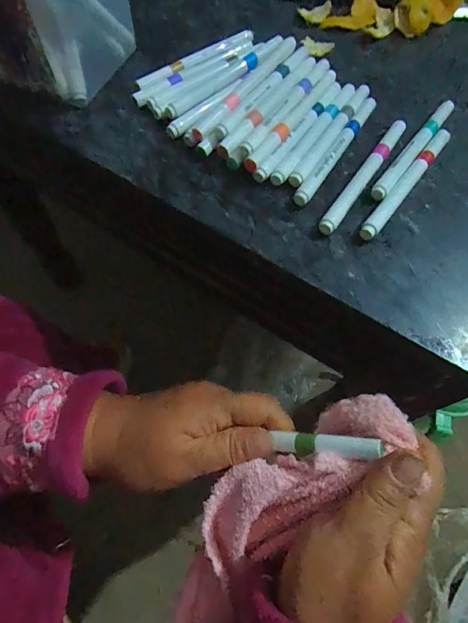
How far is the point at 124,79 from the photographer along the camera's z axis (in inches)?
12.91

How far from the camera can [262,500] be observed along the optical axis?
8.00 inches

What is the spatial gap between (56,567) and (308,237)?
319 mm

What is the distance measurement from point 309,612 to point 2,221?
1070 millimetres

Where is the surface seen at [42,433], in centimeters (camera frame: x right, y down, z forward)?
(-11.9, 7.6, 22.7)

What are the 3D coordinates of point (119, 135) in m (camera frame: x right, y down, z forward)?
(-0.096, -0.147, 0.304)

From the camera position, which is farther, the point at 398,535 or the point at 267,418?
the point at 267,418

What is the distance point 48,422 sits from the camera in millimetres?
229

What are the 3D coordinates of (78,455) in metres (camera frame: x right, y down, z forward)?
(-0.095, 0.088, 0.222)

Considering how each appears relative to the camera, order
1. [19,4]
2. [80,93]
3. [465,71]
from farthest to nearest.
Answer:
[465,71]
[80,93]
[19,4]

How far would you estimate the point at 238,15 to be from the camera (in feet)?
1.44

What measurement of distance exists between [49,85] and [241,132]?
17.1 cm

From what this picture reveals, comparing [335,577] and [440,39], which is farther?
[440,39]

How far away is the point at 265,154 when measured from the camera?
0.912ft

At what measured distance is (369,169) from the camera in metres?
0.29

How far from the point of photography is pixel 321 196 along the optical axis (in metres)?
0.28

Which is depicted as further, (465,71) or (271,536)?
(465,71)

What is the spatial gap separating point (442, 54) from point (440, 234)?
250 mm

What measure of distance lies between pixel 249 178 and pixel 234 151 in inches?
0.91

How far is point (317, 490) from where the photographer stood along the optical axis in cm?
20.3

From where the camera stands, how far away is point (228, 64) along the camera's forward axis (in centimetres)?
33.2

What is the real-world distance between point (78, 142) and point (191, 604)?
1.164 ft

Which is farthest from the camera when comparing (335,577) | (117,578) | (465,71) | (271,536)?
(117,578)
